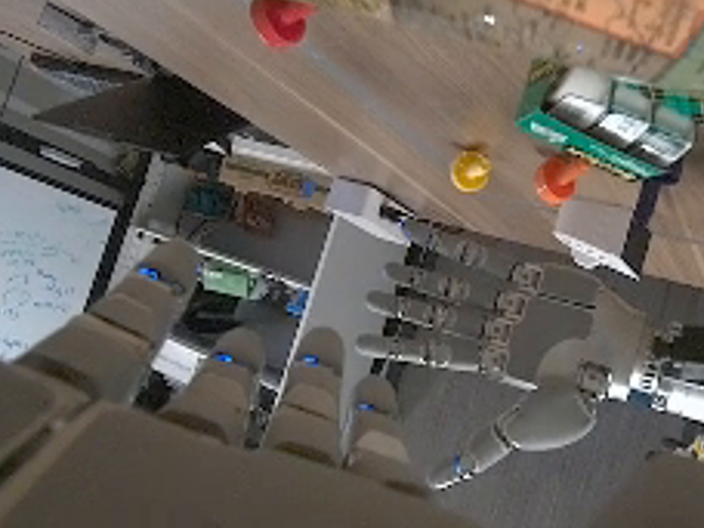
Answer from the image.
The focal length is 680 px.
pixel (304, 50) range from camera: 21.3 inches
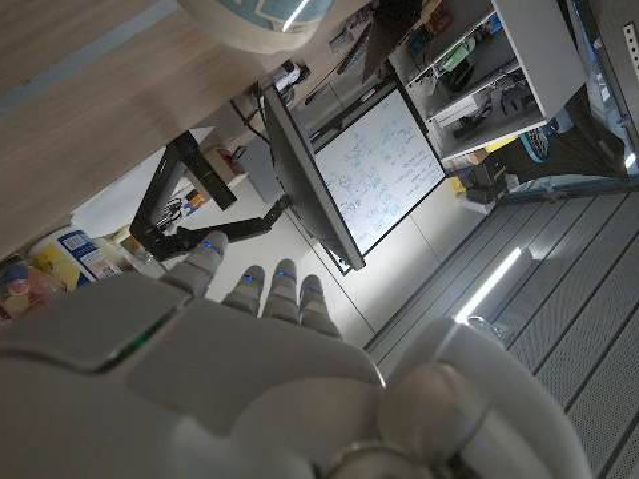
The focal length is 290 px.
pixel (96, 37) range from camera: 9.5 inches
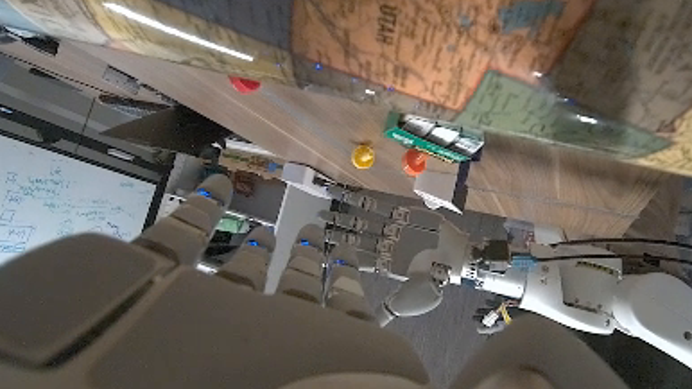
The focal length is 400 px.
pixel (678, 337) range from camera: 16.7 inches
